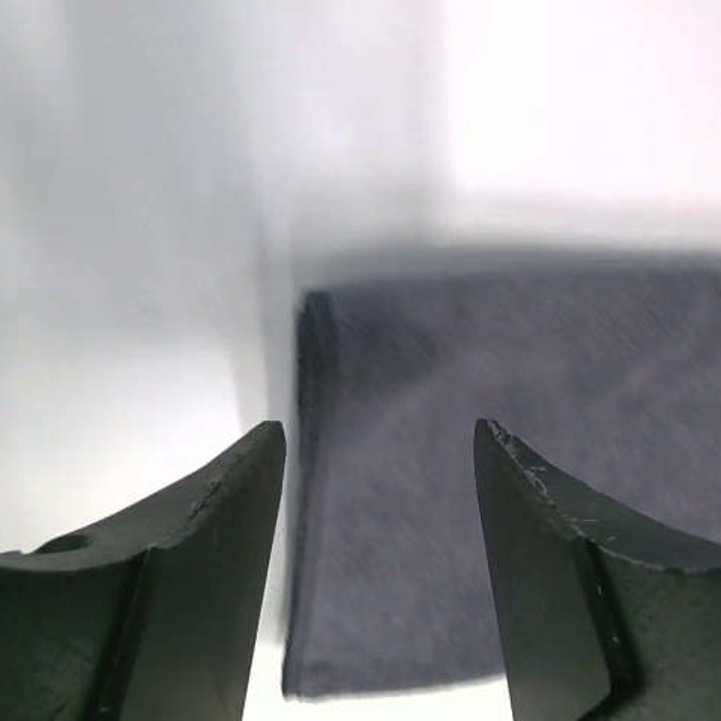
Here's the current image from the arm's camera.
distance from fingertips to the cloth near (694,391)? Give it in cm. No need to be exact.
About 12 cm.
